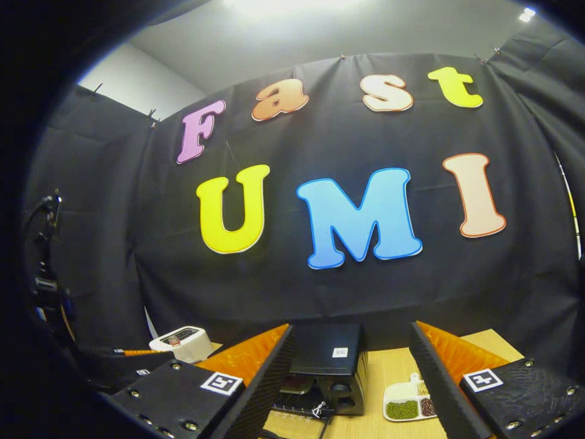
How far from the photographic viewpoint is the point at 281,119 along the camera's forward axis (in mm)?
731

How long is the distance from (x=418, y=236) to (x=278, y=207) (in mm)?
440

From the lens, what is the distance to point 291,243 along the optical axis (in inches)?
27.24

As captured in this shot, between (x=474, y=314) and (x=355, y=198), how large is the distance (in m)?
0.591

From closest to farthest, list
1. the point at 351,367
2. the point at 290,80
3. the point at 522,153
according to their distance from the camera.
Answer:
1. the point at 351,367
2. the point at 522,153
3. the point at 290,80

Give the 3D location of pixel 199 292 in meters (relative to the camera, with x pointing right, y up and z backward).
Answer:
(-0.390, -0.311, -0.795)

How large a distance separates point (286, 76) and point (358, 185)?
0.639 meters

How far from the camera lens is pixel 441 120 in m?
0.536

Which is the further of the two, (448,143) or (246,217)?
(246,217)

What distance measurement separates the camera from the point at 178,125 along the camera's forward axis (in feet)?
2.999

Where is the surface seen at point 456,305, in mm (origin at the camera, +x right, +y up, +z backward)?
(491, -303, -498)

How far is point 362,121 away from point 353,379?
2.556 ft

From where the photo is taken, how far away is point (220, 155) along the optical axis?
2.629 feet

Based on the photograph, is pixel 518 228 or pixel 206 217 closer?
pixel 518 228

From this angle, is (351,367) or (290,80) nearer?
(351,367)

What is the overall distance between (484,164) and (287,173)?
2.086ft

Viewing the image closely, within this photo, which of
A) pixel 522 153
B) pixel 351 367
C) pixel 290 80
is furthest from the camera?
pixel 290 80

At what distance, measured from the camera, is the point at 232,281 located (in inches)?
29.91

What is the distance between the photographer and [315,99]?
698 mm

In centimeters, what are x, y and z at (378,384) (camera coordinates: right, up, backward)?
(19.3, -49.6, -40.0)

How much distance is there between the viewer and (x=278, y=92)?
75.3cm

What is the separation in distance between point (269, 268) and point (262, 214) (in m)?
0.198

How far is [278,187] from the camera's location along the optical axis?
716mm
